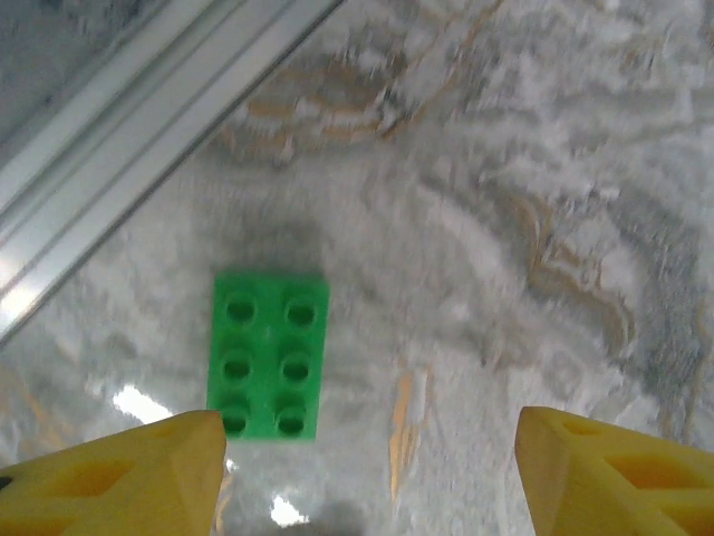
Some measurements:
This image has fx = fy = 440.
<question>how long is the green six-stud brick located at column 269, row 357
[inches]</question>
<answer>2.0 in.</answer>
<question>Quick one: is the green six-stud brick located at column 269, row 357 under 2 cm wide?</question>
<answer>No.</answer>
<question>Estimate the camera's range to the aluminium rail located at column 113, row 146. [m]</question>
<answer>0.133 m.</answer>
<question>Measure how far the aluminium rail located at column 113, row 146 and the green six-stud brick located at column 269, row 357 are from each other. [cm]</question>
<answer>8.0 cm.</answer>
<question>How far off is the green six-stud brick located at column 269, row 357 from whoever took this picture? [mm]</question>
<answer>124 mm.</answer>
